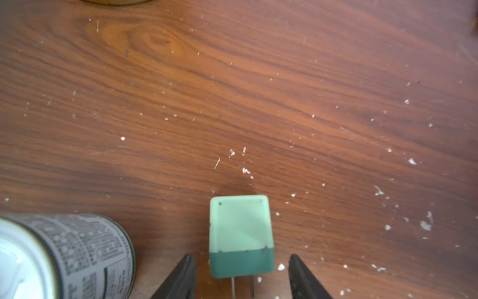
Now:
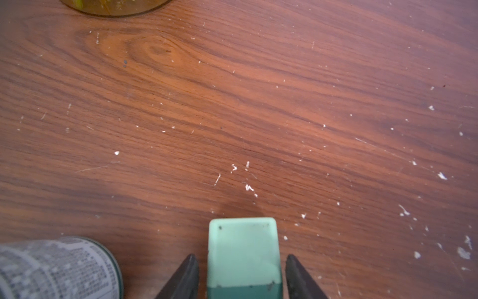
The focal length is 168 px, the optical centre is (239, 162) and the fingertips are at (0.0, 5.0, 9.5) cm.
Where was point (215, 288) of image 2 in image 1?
[217, 252]
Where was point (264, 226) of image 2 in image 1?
[257, 201]
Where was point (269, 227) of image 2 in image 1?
[262, 202]
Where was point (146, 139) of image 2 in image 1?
[150, 126]
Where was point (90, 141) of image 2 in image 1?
[97, 127]
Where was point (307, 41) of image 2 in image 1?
[299, 37]
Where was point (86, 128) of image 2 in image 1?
[92, 114]
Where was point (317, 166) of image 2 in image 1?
[305, 152]
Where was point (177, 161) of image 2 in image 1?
[180, 147]
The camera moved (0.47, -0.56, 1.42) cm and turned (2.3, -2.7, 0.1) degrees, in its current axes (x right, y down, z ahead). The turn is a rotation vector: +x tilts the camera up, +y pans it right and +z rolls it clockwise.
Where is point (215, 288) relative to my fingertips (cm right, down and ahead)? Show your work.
Match in image 1: (217, 252)
Lens distortion: small
With the camera's turn undone = (217, 252) rotated by (-2.3, 2.7, -0.1) degrees = (225, 260)
Disparity in y = 260 - 288 = -28 px
Pixels from centre = 260 - 162 = 98 px
Depth = (focal length × move down - pixels from centre × move ahead) / disparity = (168 × (-0.56) - 98 × 1.42) / (-28) = (-94.08 - 139.16) / (-28) = -233.24 / (-28) = 8.3 cm
Right of the camera ≈ -1.2 cm
Down from the camera ≈ 5.8 cm
From the fingertips = (right, down, depth) - fingertips = (-1.2, 5.8, 8.3) - (0.0, 5.0, 9.5) = (-1.2, 0.8, -1.2) cm
Would the fingertips close on that exact spot? yes
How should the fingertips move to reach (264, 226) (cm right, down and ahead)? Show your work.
Match in image 1: (257, 201)
Lens distortion: small, but non-square pixels can throw off triangulation
Depth ≈ 9.3 cm
Right of the camera ≈ 1.4 cm
Down from the camera ≈ 3.3 cm
From the fingertips = (right, down, depth) - fingertips = (1.4, 3.3, 9.3) - (0.0, 5.0, 9.5) = (1.4, -1.7, -0.2) cm
Would the fingertips close on that exact spot? maybe
